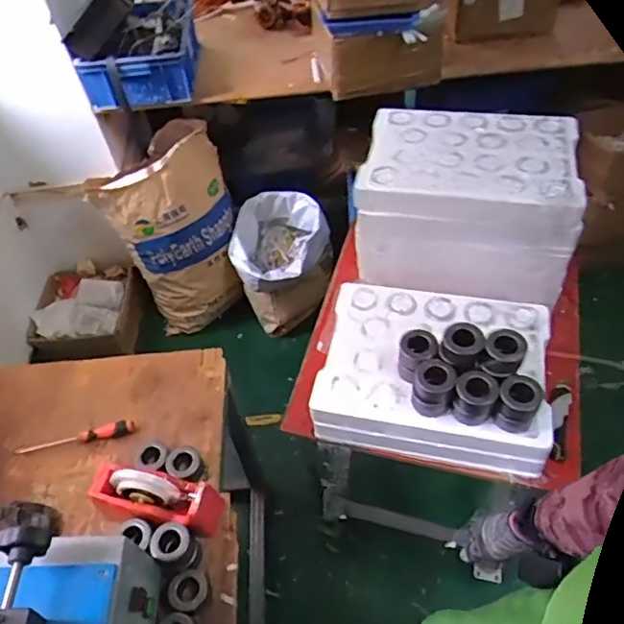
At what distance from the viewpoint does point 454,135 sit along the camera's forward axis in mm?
1051

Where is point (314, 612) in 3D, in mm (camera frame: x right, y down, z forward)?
(6, 756, 1390)

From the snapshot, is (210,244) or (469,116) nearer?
(469,116)

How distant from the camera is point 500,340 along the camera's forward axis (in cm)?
83.4

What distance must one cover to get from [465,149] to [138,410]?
0.789 m

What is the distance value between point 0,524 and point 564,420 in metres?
0.973

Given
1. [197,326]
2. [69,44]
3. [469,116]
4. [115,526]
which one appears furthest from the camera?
[197,326]

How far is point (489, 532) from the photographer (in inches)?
27.76

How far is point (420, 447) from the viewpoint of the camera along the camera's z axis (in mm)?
923

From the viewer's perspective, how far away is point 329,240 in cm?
190.2

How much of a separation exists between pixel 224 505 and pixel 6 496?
0.411m

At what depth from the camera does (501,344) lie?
835 mm

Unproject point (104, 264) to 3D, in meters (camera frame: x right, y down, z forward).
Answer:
(-0.762, -0.174, 2.022)

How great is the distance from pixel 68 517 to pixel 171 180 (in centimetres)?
95.9

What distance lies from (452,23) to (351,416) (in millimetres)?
1254

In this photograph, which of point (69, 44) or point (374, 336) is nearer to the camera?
point (374, 336)

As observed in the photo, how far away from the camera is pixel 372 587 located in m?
1.417

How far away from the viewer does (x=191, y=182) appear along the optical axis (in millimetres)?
1637

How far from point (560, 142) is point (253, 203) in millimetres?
1085

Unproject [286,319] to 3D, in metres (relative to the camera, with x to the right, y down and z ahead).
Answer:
(-0.088, 0.025, 1.903)

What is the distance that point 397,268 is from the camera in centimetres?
106.7

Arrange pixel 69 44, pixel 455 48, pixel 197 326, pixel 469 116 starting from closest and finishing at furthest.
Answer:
pixel 469 116
pixel 69 44
pixel 455 48
pixel 197 326

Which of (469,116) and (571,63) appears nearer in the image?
(469,116)
